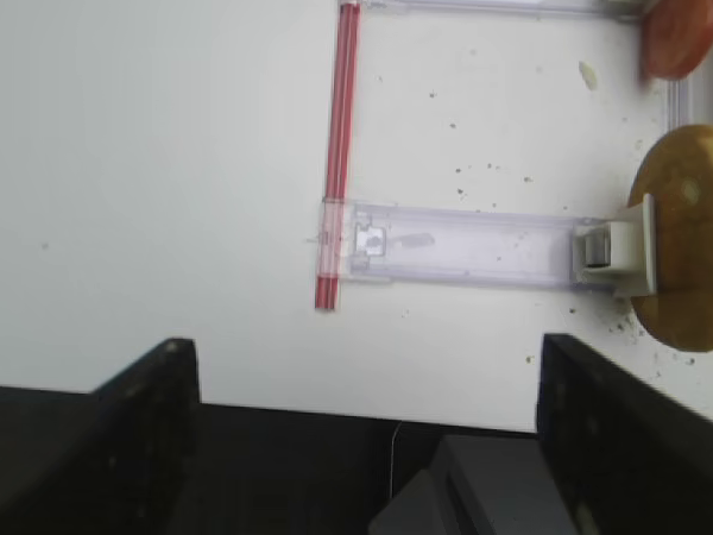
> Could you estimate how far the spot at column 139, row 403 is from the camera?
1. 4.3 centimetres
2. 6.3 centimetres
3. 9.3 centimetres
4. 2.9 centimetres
3
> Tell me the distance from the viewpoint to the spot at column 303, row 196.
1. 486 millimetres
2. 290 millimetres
2
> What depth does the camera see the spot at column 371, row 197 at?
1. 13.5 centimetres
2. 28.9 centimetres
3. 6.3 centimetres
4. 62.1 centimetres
2
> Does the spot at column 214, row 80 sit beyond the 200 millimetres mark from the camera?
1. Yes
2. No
1
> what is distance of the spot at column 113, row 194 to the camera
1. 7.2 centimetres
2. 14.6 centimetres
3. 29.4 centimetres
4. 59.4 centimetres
3
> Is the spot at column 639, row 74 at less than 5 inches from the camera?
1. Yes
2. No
2
